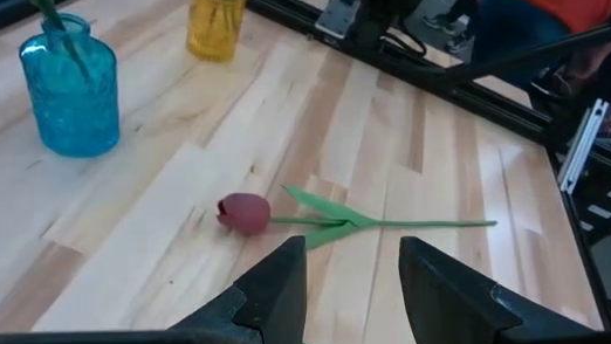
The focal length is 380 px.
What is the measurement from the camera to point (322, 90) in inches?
21.02

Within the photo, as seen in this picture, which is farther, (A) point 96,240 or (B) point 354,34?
(B) point 354,34

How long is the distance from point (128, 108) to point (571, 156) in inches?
24.71

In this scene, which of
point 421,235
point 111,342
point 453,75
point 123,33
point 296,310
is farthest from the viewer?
point 453,75

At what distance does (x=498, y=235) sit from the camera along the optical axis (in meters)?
0.45

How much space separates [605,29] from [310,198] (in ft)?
1.59

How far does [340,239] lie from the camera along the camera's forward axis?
1.202 ft

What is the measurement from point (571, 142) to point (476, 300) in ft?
2.26

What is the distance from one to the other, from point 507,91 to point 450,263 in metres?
0.76

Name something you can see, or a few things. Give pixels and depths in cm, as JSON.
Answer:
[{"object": "dark red tulip", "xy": [245, 213], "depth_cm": 32.0}]

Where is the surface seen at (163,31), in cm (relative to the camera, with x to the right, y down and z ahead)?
(-18.5, -18.4, 50.8)

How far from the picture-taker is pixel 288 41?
0.60 meters

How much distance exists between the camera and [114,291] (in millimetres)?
270

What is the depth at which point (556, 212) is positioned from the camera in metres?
0.52

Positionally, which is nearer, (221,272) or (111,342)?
(111,342)

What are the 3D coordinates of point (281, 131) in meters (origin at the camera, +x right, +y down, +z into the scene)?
(-0.027, -0.047, 0.447)

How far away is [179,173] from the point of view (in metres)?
0.36

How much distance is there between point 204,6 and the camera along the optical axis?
1.508 feet
